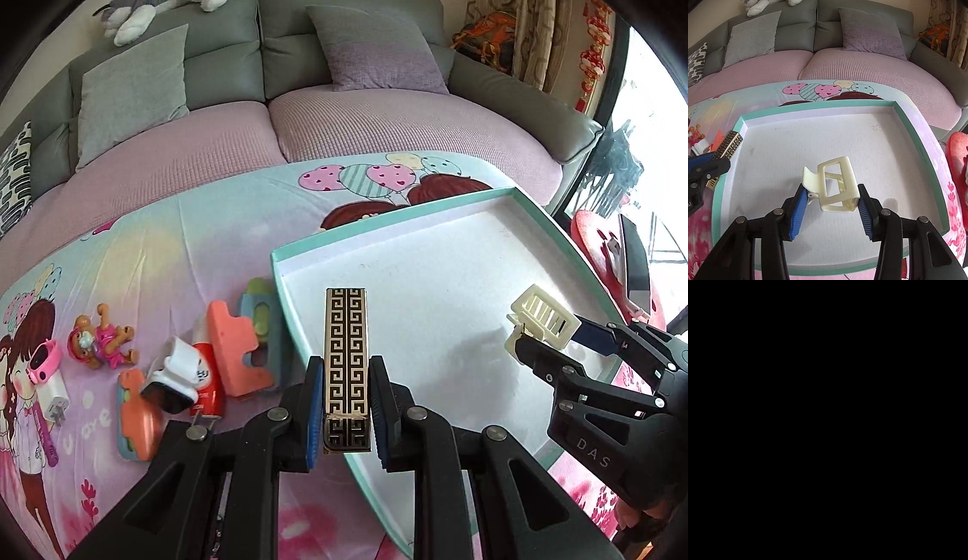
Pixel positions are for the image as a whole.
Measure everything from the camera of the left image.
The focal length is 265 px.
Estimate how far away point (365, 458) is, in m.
0.141
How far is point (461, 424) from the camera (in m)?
0.150
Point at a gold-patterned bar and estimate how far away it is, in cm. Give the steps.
Location: (346, 345)
Endpoints: (324, 371), (367, 369)
Span in the image = sqrt((367 - 324)^2 + (371 - 369)^2) = 43 px
Actual span: about 1.9 cm
Distance from the camera = focal length * actual span / span in the image = 265 * 1.9 / 43 = 11.7 cm
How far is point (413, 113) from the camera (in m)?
0.452
